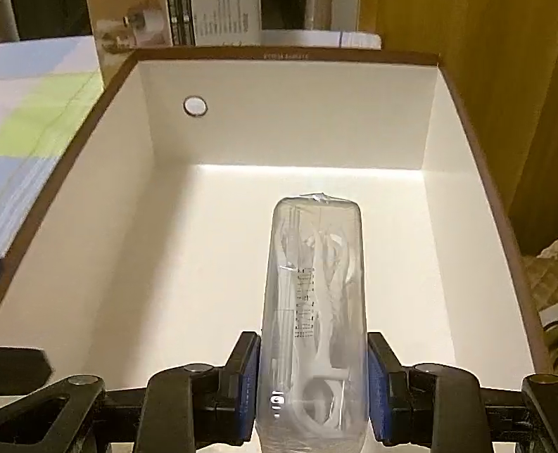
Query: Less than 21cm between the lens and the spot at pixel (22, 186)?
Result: No.
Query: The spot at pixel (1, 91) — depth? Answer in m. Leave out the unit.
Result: 0.603
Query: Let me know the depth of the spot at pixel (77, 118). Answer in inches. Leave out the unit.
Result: 21.4
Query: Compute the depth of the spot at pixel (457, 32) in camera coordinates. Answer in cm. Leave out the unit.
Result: 67.1
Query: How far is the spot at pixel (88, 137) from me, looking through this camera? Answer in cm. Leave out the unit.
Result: 32.4
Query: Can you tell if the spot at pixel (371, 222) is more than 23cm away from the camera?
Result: Yes.
